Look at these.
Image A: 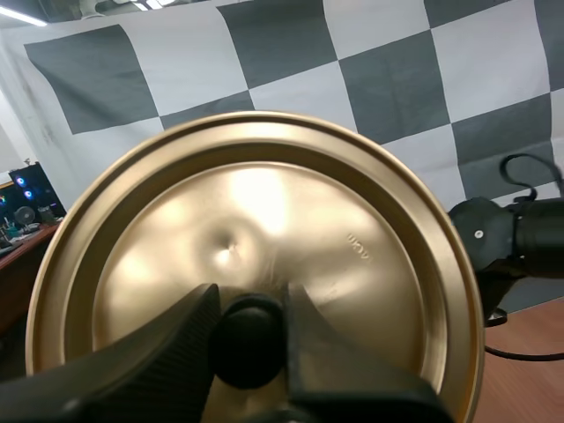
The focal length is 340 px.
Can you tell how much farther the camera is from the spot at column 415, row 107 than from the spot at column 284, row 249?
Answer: 17.1 inches
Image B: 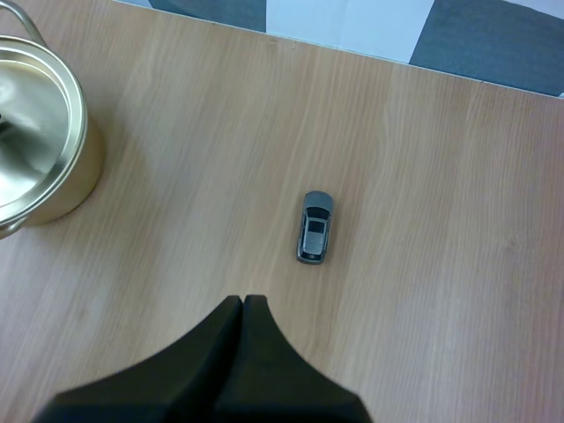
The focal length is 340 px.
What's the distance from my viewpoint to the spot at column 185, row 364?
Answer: 2.6 inches
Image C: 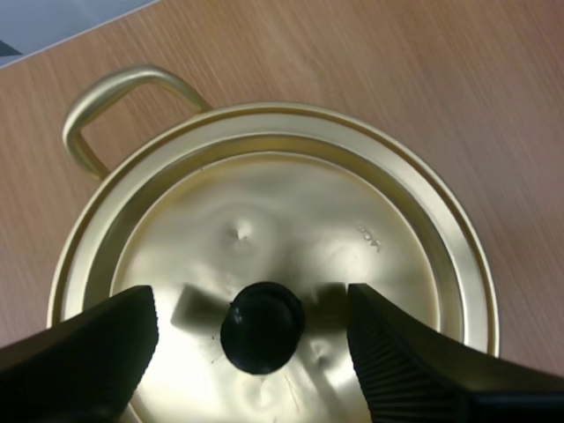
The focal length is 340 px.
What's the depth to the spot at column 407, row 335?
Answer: 3.2 inches
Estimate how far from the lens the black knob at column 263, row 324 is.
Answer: 4.5 inches
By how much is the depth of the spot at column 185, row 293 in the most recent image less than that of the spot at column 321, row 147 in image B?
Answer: 7.9 inches
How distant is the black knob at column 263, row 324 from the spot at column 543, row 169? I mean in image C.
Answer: 7.6 inches
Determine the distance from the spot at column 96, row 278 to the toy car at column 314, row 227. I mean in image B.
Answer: 8.1 inches
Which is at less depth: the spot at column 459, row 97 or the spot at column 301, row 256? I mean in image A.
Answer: the spot at column 301, row 256
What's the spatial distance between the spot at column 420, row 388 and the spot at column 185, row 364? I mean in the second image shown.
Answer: 11.4 inches
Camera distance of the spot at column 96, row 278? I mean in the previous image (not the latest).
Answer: 12.4 inches
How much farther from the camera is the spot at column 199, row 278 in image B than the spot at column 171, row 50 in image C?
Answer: 3.8 inches
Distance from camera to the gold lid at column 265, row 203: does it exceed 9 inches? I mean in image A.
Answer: no
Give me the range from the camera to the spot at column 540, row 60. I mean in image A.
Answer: 21.4 inches
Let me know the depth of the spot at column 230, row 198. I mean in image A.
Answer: 5.9 inches
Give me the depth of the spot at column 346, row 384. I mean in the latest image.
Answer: 5.3 inches
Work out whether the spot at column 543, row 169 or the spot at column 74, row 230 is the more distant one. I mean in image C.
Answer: the spot at column 543, row 169
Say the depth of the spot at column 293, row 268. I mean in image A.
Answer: 5.7 inches
